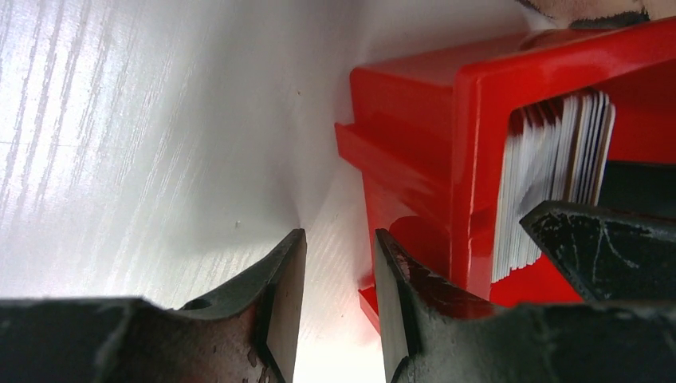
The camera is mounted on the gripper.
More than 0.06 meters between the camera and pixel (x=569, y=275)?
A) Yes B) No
A)

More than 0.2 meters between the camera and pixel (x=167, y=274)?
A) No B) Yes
A)

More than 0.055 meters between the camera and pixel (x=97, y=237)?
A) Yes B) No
A)

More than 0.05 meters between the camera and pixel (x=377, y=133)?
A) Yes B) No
A)

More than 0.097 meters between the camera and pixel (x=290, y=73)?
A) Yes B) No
A)

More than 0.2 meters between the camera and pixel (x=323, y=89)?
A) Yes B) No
B)

